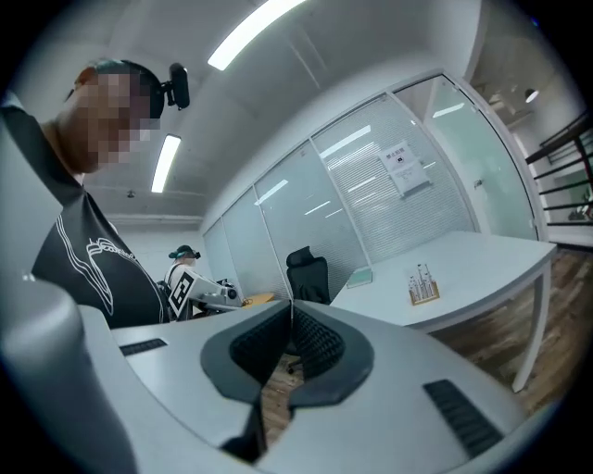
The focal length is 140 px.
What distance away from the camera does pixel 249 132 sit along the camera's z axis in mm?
2192

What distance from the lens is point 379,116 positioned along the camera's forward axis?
1.108 metres

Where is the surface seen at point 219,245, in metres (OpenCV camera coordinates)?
(-1.688, 0.249, 2.906)

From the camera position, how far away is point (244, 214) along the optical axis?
2.344m

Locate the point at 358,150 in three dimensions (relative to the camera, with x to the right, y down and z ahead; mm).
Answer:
(678, -902, 1289)

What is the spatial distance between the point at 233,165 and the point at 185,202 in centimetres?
212.4

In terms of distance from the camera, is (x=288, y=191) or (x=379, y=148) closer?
(x=379, y=148)

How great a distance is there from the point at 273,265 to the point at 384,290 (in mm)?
1583

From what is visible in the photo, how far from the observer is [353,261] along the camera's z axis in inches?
54.82

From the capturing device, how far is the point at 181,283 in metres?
0.183

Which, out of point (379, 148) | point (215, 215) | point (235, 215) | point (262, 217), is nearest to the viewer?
point (379, 148)

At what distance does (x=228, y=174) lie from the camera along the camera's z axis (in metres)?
2.597

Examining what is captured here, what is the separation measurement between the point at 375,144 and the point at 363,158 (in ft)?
0.659

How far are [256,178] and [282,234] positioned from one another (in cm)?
104.6

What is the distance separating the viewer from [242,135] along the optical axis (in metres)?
2.293

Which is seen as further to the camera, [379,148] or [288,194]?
[288,194]

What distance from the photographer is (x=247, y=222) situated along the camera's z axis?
7.502ft

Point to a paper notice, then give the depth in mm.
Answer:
[403,168], 1056 mm
